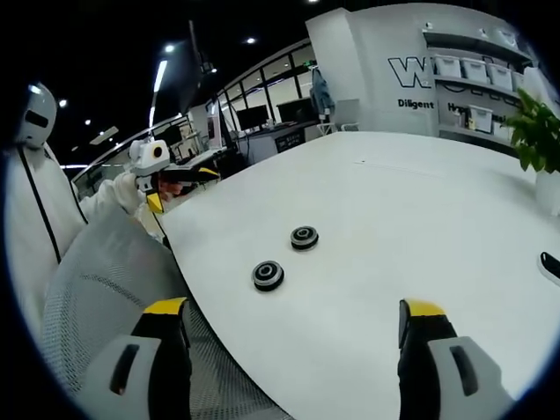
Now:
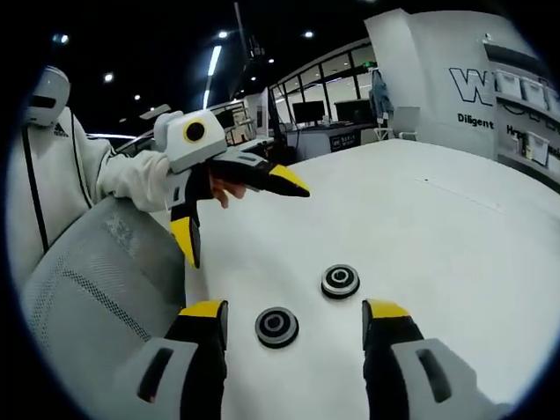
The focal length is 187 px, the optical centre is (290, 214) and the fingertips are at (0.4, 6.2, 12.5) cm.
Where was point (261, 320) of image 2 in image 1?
[256, 271]
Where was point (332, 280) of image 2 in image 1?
[298, 236]
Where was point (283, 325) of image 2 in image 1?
[272, 270]
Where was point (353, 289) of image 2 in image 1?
[314, 239]
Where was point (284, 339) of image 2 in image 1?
[274, 279]
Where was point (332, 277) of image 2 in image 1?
[297, 234]
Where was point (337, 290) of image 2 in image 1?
[302, 241]
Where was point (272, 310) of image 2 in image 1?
[262, 263]
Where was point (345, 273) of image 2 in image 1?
[306, 230]
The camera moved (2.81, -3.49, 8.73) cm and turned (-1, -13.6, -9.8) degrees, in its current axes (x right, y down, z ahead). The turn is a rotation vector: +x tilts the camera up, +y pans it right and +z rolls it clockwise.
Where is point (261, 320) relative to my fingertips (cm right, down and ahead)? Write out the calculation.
In image 1: (256, 271)
Lens distortion: too large to triangulate
Depth ~ 16.3 cm
Right of the camera ~ -2.8 cm
Down from the camera ~ 10.5 cm
From the fingertips = (right, down, depth) - fingertips = (-2.8, 10.5, 16.3) - (0.4, 6.2, 12.5) = (-3.2, 4.3, 3.8) cm
Between the fingers? no
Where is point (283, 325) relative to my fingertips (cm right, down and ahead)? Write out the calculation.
In image 1: (272, 270)
Lens distortion: too large to triangulate
Depth ~ 15.4 cm
Right of the camera ~ -0.7 cm
Down from the camera ~ 10.5 cm
From the fingertips = (right, down, depth) - fingertips = (-0.7, 10.5, 15.4) - (0.4, 6.2, 12.5) = (-1.1, 4.3, 2.9) cm
Between the fingers? no
